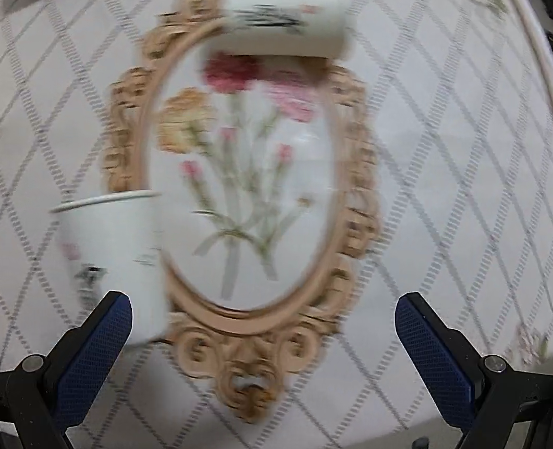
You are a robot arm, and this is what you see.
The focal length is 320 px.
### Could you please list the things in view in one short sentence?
There are white cup-like objects on a pale surface with a floral design in an ornate frame, and dark gripper fingers at the bottom edge.

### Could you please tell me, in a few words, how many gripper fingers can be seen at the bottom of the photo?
Two gripper fingers.

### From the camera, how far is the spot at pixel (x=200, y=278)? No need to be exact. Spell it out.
Twenty-three centimetres

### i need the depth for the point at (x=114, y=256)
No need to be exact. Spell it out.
Sixteen centimetres

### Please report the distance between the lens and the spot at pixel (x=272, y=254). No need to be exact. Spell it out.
Twenty-three centimetres

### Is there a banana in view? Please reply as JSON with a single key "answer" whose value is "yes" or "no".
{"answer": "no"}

